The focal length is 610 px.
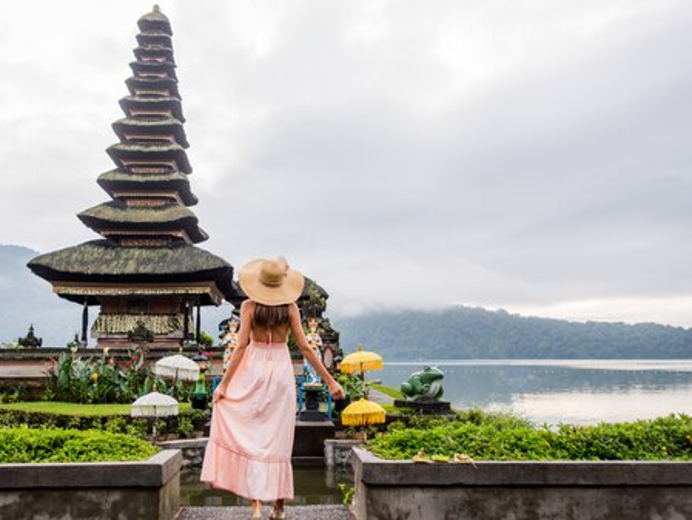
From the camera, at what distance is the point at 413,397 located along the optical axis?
16.9 meters

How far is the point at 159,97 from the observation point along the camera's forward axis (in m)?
31.5

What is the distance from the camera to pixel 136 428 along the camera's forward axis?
43.0 ft

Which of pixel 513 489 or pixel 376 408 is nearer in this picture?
pixel 513 489

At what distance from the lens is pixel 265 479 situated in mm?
4774

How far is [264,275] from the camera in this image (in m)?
5.07

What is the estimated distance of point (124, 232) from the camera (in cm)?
2687

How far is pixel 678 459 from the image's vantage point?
217 inches

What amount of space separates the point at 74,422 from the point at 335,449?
620cm

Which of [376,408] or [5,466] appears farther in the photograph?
[376,408]

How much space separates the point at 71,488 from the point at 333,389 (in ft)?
7.34

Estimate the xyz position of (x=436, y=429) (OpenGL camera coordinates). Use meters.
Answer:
(0.84, -1.60, -5.82)

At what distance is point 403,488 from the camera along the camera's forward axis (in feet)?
16.0

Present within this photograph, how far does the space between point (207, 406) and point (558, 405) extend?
3350 cm

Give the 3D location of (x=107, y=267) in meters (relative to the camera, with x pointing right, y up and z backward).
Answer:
(-10.01, -0.33, -24.69)

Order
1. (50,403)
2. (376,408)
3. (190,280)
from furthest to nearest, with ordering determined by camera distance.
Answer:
1. (190,280)
2. (50,403)
3. (376,408)

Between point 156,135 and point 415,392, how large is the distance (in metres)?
20.6

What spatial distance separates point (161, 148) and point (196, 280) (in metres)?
7.86

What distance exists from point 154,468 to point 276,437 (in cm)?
99

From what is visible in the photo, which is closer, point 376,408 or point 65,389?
point 376,408

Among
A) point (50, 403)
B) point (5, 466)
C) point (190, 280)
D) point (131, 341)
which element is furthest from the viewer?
point (190, 280)

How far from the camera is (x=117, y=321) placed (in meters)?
25.6

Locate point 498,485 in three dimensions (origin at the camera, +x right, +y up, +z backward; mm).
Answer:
(1198, -1783, -4943)
